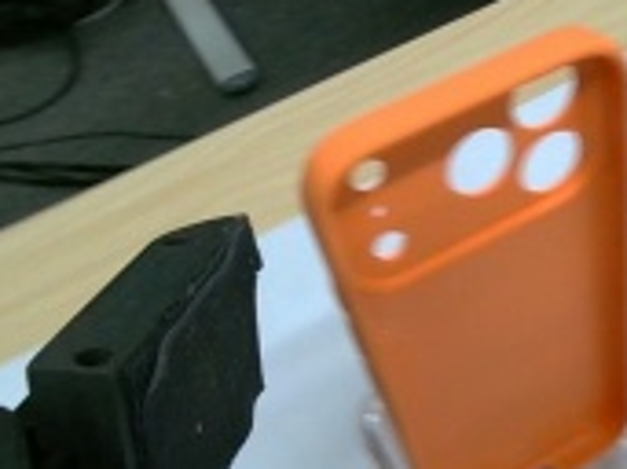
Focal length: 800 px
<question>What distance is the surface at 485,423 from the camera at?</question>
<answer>About 221 millimetres.</answer>
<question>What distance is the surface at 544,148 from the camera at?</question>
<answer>About 345 millimetres.</answer>
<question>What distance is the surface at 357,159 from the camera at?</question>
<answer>About 150 millimetres.</answer>
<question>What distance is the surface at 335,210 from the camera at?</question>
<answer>About 159 millimetres.</answer>
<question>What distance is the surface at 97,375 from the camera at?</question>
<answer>About 73 millimetres.</answer>
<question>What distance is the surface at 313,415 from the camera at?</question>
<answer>About 288 millimetres.</answer>
